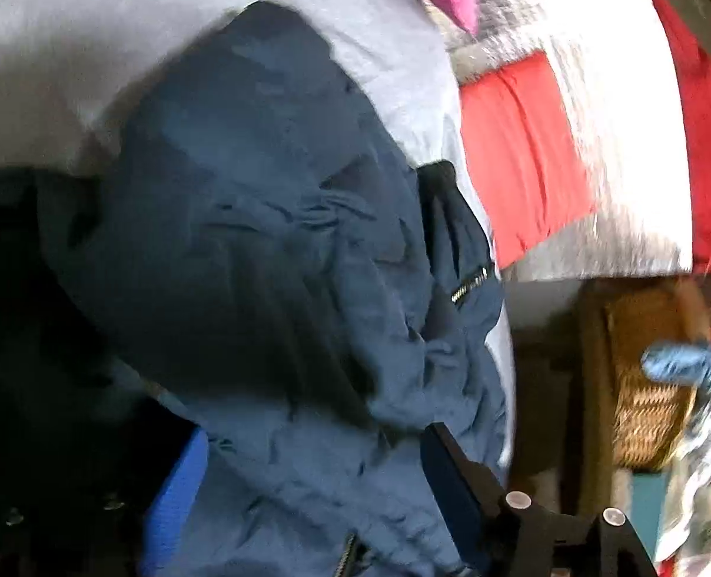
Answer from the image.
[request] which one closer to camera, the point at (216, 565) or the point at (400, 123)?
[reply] That's the point at (216, 565).
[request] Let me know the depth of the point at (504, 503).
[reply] Estimated at 2.7 inches.
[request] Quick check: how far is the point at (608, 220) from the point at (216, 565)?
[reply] roughly 40.1 inches
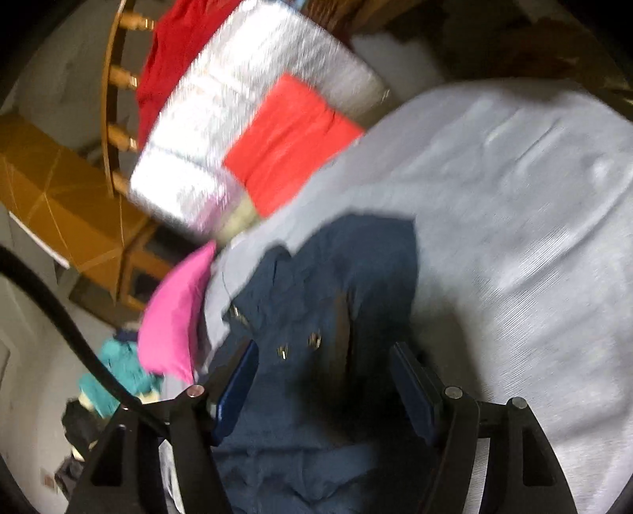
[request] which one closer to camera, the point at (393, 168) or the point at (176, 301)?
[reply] That's the point at (393, 168).
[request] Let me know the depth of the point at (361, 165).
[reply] Estimated at 15.8 inches.
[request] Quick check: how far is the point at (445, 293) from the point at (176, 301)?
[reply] roughly 24.7 inches
